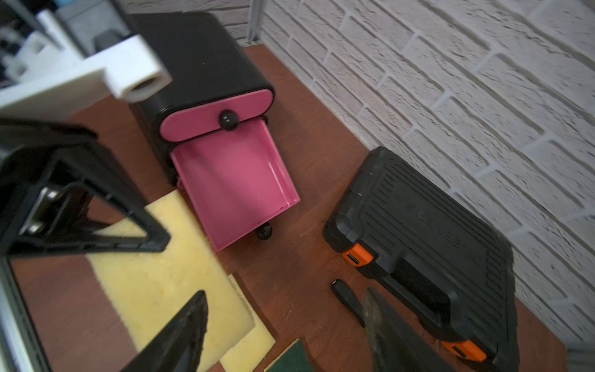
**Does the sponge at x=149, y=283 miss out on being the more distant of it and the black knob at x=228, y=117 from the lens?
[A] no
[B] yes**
[B] yes

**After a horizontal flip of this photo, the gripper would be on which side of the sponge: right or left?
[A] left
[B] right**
[A] left

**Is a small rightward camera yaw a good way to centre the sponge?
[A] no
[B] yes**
[A] no

